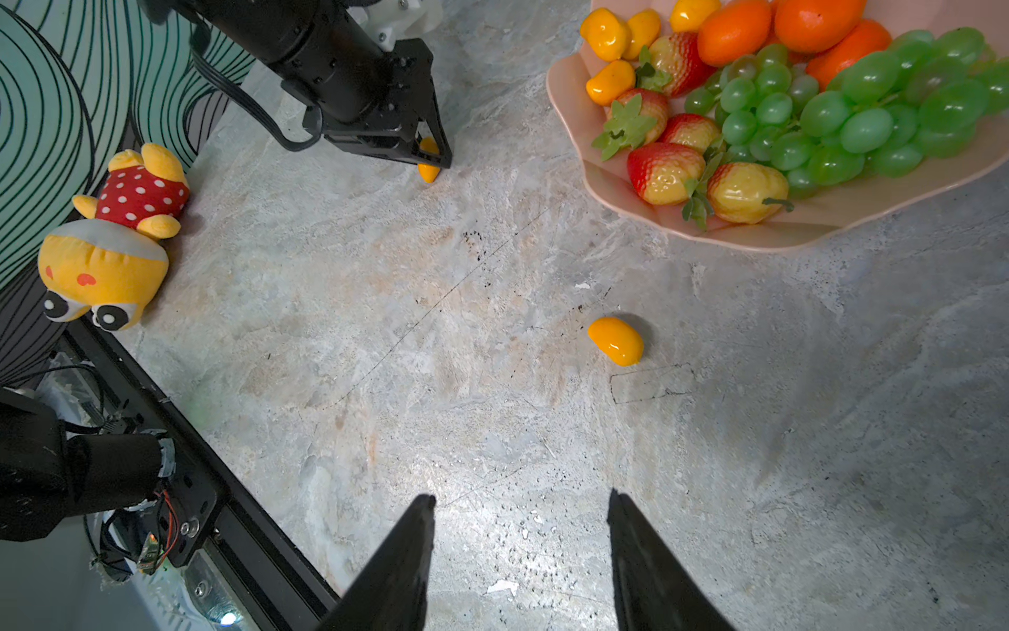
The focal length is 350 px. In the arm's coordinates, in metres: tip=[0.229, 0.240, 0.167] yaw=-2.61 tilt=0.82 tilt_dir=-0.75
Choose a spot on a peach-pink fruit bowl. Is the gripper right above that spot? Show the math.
Peach-pink fruit bowl: at (820, 219)
Where the gripper would land: (585, 468)
Offset right in the image: about 0.142 m
Offset up in the image: about 0.127 m
Image right, in the arm's axes = (cos(yaw), sin(yaw)) = (cos(-2.61), sin(-2.61)) = (-0.862, -0.507)
Image up, in the arm's axes = (-sin(yaw), cos(yaw)) = (0.507, -0.862)
Move = offset right * image right + offset up * image up = 0.142 * (-0.862, -0.507) + 0.127 * (0.507, -0.862) = (-0.058, -0.181) m
New position = tip + move = (0.229, 0.240) + (-0.058, -0.181) = (0.171, 0.059) m
Length of the move = sqrt((-0.058)^2 + (-0.181)^2) = 0.190 m
Lined up (within 0.02 m)? 0.190 >= 0.02, so no
